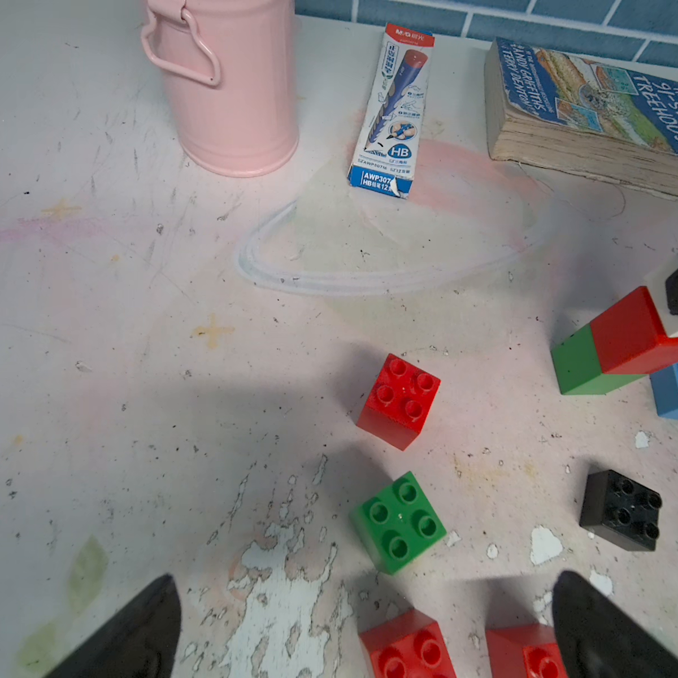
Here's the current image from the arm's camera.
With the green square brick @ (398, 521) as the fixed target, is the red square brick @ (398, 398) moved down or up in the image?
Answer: down
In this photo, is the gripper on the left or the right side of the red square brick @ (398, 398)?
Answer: left
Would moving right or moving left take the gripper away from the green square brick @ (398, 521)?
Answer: left
